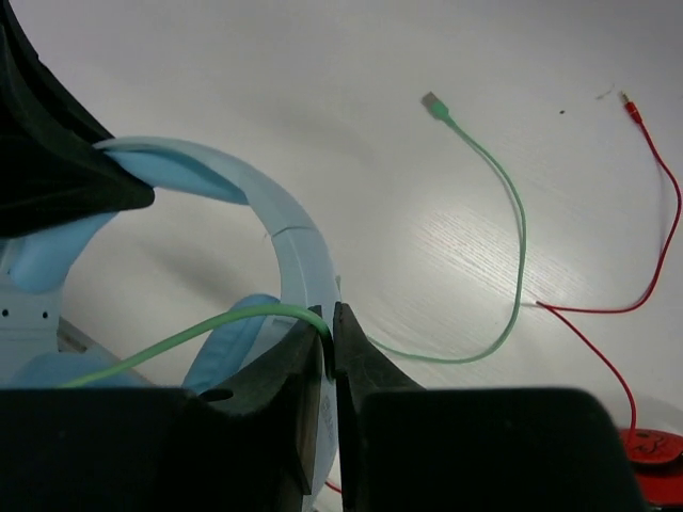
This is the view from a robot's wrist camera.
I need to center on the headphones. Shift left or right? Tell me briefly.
The headphones lies to the gripper's left.
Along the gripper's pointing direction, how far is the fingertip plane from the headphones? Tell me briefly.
For the fingertips to be even with the headphones, the arm must advance 77 mm.
